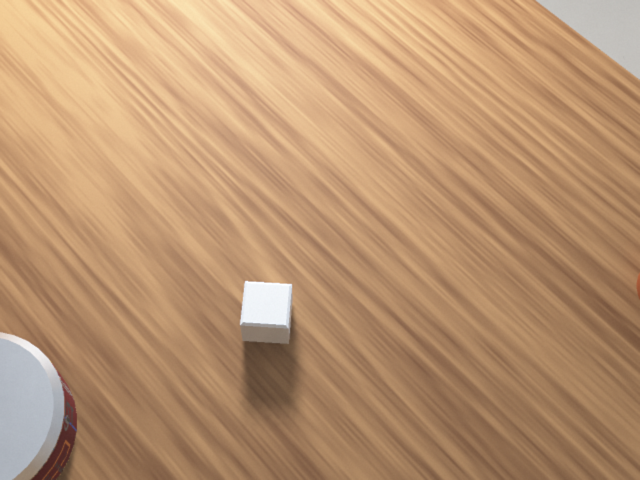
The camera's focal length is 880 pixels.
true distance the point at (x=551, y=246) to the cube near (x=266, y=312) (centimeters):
17
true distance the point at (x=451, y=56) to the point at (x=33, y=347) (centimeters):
30
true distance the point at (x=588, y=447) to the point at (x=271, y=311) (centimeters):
17
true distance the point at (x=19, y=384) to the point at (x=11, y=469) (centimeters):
4
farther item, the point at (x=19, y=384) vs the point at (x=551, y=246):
point at (x=551, y=246)
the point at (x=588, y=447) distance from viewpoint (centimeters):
44
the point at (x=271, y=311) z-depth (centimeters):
44
